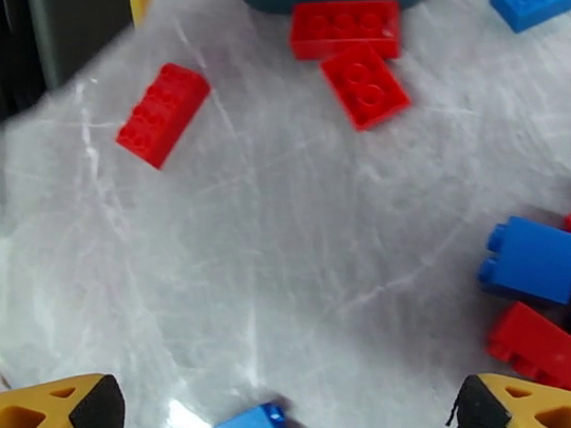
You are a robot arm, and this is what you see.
If horizontal pixel positions are counted from the image's right edge, is the long red lego at (539, 350)'s value smaller or larger than the gripper's?
Answer:
Smaller.
Which edge of the photo, left or right, is the long red lego at (539, 350) farther from?
Answer:
Left.
